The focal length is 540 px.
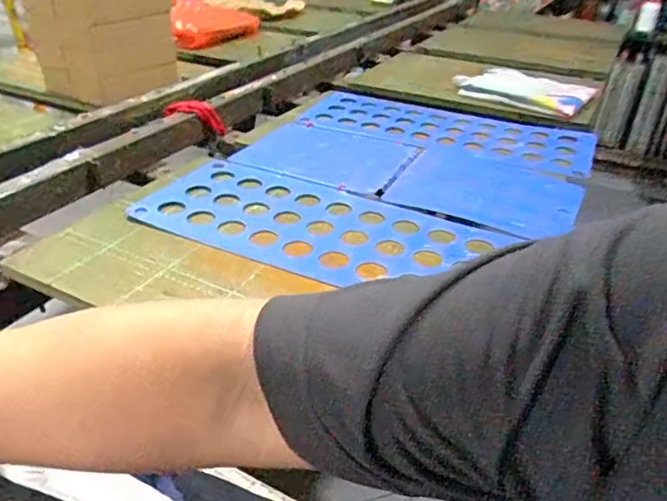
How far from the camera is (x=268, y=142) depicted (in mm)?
1017

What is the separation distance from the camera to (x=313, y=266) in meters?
0.676

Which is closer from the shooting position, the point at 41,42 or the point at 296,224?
the point at 296,224

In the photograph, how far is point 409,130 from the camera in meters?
1.059

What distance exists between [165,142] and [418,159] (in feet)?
1.493

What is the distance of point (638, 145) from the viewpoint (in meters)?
2.204

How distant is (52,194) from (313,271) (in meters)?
0.427

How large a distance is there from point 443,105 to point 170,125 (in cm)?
58.8

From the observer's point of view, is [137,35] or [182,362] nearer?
[182,362]

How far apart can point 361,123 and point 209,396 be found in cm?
92.8

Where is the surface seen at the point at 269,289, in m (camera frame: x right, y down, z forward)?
(-0.076, 0.047, 0.642)

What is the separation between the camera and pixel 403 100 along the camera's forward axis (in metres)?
1.192

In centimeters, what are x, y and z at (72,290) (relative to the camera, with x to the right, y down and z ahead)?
(-30.2, 4.6, 61.9)

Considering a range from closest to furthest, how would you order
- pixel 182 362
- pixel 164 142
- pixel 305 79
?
pixel 182 362
pixel 164 142
pixel 305 79

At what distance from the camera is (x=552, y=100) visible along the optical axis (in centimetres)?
117.0

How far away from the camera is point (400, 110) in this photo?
115.0 cm

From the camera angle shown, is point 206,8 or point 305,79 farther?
point 206,8

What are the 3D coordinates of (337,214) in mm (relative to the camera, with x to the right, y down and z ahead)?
(5, -53, 790)

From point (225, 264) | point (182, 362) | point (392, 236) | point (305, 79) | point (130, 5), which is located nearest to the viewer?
point (182, 362)

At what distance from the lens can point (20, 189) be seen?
76.1 centimetres

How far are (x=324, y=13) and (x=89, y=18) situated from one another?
3.983ft

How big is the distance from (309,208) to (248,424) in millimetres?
583

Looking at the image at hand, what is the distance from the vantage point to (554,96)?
117.7 centimetres
